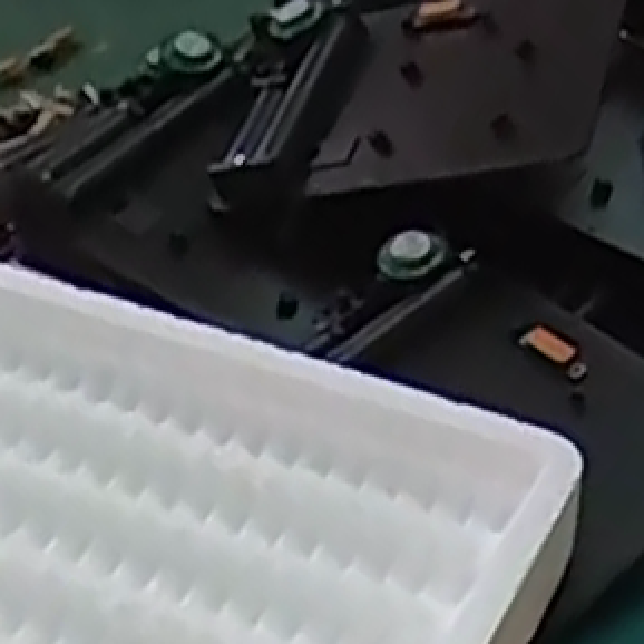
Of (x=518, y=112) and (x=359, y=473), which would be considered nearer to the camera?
(x=359, y=473)

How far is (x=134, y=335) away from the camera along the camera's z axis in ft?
1.312

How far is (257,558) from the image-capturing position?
1.132 ft

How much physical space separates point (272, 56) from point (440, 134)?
9.0 centimetres

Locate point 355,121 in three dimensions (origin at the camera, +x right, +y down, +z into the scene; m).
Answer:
(0.012, -0.069, 0.499)

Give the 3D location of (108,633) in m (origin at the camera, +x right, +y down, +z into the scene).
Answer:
(-0.049, 0.072, 0.336)

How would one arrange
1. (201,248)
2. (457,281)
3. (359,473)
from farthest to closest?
(201,248) → (457,281) → (359,473)

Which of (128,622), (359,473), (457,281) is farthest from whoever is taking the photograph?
(457,281)

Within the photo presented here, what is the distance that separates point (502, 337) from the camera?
0.429 metres

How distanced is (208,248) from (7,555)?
6.43 inches

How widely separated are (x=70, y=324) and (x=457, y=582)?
0.456 ft

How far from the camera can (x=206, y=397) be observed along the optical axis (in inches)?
15.54

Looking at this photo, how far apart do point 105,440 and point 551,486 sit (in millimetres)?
122

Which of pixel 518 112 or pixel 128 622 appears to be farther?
pixel 518 112

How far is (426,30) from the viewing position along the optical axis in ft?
1.715

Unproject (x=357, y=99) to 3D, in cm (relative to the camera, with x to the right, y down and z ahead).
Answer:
(1.3, -7.9, 51.0)

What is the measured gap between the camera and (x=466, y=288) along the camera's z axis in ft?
1.442

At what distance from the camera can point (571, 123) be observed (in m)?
0.448

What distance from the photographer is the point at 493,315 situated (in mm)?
433

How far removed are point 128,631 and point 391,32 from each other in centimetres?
27.4

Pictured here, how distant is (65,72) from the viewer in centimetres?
67.7

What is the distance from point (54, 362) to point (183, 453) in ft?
0.208

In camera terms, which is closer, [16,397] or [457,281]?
[16,397]
